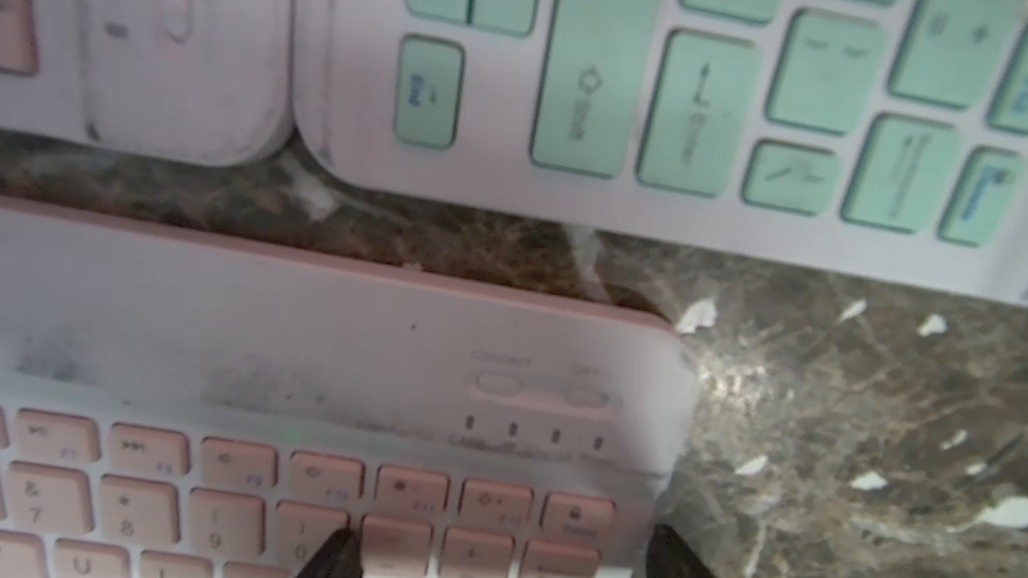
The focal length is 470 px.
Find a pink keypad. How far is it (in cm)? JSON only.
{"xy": [134, 533], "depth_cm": 9.5}
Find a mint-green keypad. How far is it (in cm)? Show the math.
Position in the image: (746, 64)
Endpoints: (653, 102), (744, 124)
Apparent size = √((744 − 653)² + (124 − 102)²) = 94 px
Real size ≈ 1.5 cm
Depth = focal length × real size ÷ apparent size = 470 × 1.5 ÷ 94 = 7.5 cm
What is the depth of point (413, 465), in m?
0.091
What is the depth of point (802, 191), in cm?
7.6
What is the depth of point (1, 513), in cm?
9.3
